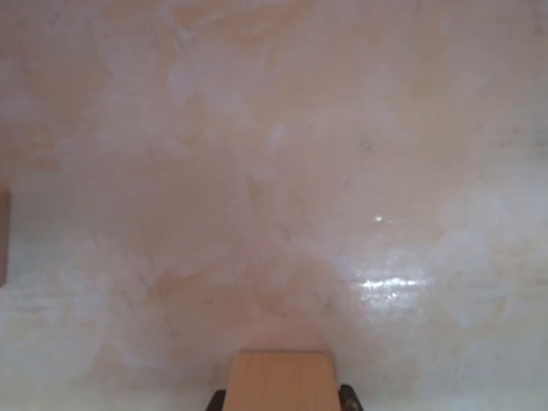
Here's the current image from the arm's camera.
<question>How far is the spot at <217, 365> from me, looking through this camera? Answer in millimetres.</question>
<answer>98 mm</answer>
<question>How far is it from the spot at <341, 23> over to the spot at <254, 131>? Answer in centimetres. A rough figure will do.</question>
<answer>3 cm</answer>
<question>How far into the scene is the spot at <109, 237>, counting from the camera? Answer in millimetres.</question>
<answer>90 mm</answer>
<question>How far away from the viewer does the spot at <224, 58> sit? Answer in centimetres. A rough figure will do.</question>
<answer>8 cm</answer>
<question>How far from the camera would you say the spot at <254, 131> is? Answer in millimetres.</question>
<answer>85 mm</answer>
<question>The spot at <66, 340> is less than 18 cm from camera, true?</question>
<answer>Yep</answer>
